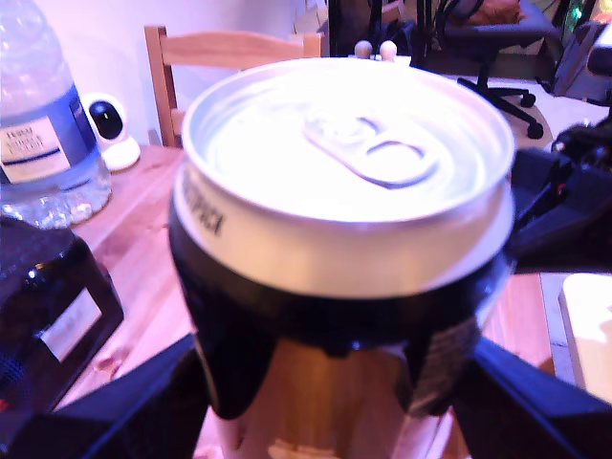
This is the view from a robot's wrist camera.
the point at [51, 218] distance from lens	592 mm
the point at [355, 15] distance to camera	2518 mm
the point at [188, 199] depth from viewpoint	69 mm
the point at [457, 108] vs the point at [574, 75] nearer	the point at [457, 108]
